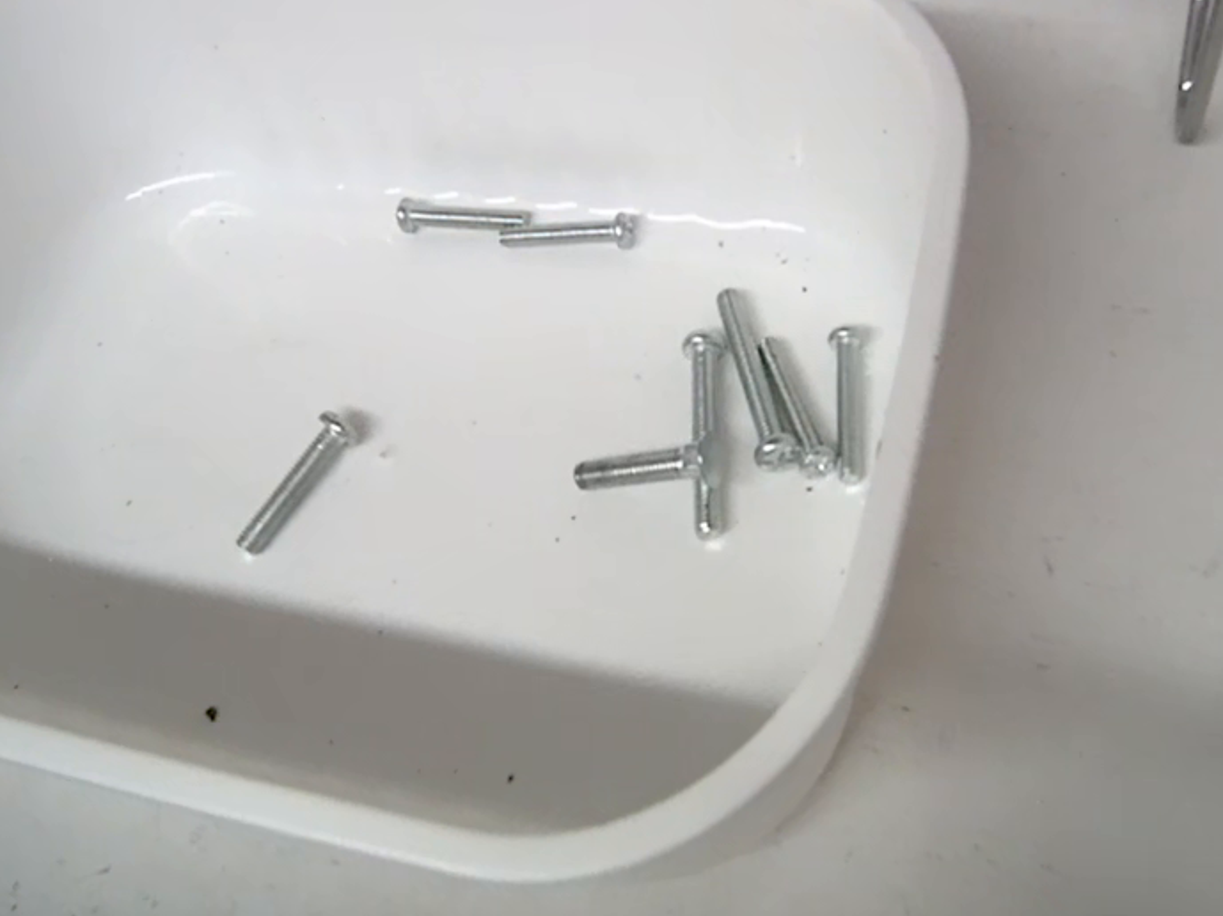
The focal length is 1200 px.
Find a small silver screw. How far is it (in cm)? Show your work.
Location: (412, 210)
Opposite edges: (396, 216), (531, 216)
Size in pixels = 531 - 396 = 135 px
True size ≈ 3.4 cm
Distance from the camera = focal length * true size / size in pixels = 1200 * 3.4 / 135 = 30.2 cm
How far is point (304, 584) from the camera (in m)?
0.26
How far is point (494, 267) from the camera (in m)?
0.28
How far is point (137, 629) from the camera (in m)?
0.26
